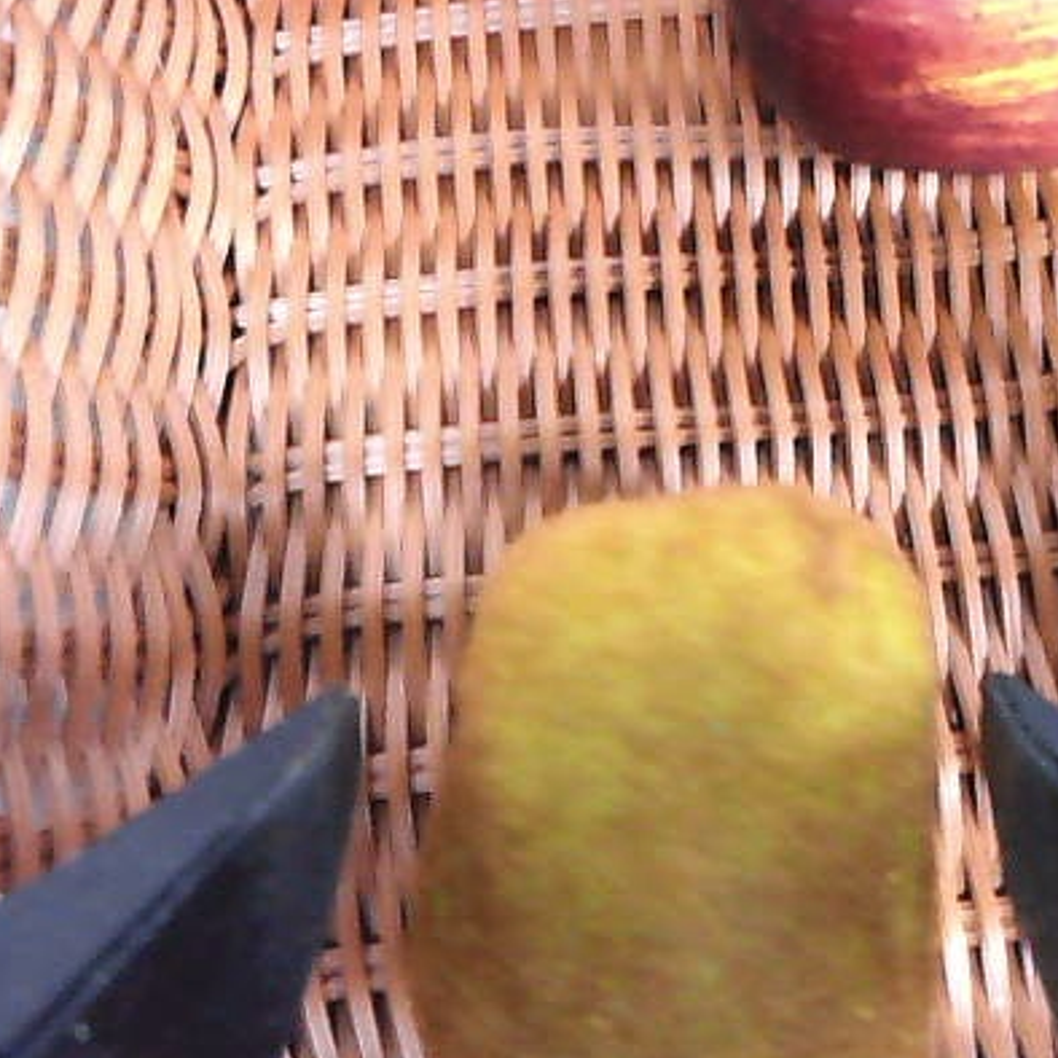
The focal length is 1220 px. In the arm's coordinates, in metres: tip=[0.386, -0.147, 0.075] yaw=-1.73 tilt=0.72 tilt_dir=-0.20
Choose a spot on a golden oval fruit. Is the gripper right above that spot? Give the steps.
Golden oval fruit: pixel (686, 788)
Going straight down, the gripper lands at: (685, 716)
Offset right in the picture ≈ -0.001 m
Offset up in the picture ≈ -0.008 m
Picture right, in the arm's axes = (cos(yaw), sin(yaw)) = (cos(-1.73), sin(-1.73)) = (-0.159, -0.987)
Picture up, in the arm's axes = (-sin(yaw), cos(yaw)) = (0.987, -0.159)
Move = offset right × picture right + offset up × picture up = -0.001 × (-0.159, -0.987) + (-0.008) × (0.987, -0.159) = (-0.008, 0.002) m
Goal = tip + move = (0.386, -0.147) + (-0.008, 0.002) = (0.378, -0.145) m
Length of the move = √((-0.008)² + 0.002²) = 0.008 m
Lined up (within 0.02 m)? 0.008 < 0.02, so yes
